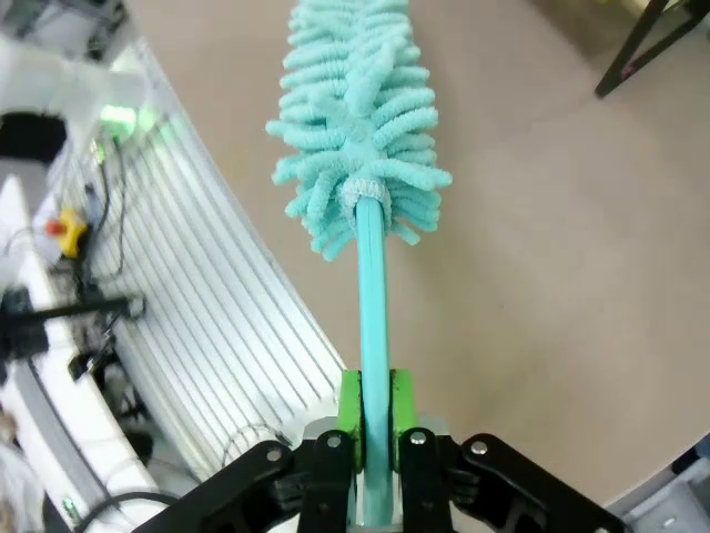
Relative to the camera, the point at 430,456 sits at a depth of 0.09 meters.
Seen from the camera, the point at 318,512 lies at a depth of 0.08 meters.
Measured from the camera, the point at 327,356 is 0.61 meters away.
The point at 176,98 has a depth from the camera of 0.52 meters.
The real-world distance between the point at 327,356 and the point at 545,449 is approximately 0.34 meters.
Between the point at 373,152 and the point at 538,22, the object deeper in the scene is the point at 538,22.
